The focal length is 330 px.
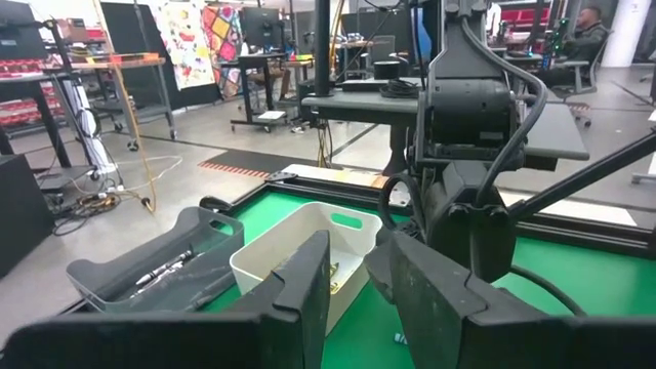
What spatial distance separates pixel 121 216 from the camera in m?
2.471

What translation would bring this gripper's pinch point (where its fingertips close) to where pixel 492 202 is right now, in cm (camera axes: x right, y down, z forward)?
(9.7, -0.9, 10.9)

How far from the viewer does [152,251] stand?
509 millimetres

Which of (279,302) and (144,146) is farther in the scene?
(144,146)

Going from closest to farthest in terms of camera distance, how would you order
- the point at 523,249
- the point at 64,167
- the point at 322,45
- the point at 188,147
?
the point at 523,249 < the point at 322,45 < the point at 64,167 < the point at 188,147

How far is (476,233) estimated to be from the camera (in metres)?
0.220

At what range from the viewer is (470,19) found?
1.071 ft

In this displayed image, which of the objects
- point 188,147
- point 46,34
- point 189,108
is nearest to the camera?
point 46,34

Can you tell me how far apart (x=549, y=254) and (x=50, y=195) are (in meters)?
3.391

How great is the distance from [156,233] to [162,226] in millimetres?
91

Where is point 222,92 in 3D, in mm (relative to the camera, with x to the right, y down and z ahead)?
(-1971, -1731, 6045)

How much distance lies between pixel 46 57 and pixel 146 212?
157.4 centimetres

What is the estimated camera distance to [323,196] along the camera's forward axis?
0.728 meters

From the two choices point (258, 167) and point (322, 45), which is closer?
point (322, 45)

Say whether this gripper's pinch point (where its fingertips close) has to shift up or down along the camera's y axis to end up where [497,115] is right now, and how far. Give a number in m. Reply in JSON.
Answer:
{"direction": "up", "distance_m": 0.077}

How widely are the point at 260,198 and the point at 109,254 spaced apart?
181.4cm

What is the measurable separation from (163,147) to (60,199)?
4.772ft

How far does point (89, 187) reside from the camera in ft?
9.537

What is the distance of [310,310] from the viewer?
6.3 centimetres

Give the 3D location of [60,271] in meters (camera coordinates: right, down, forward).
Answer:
(-1.566, 0.485, 1.906)

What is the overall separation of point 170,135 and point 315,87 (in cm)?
386.8

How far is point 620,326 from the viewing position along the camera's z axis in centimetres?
3.5

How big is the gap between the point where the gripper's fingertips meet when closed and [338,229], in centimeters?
42.8

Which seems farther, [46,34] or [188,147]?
[188,147]

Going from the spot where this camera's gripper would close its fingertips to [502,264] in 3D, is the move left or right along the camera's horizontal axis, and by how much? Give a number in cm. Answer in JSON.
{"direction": "right", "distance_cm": 10.7}

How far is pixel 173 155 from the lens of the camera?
3.679 m

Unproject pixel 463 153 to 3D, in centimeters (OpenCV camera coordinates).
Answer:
(10.7, -2.8, 26.7)
